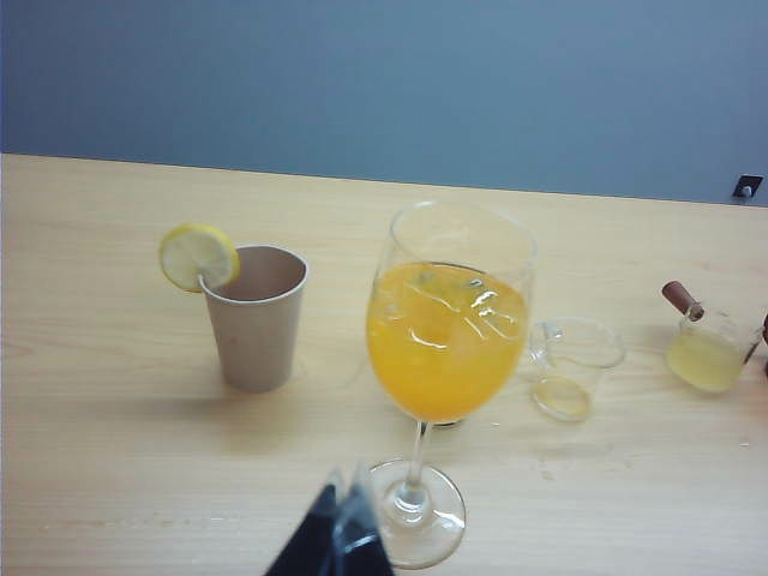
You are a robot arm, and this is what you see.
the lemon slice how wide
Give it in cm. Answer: 5.5
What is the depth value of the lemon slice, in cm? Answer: 37.5
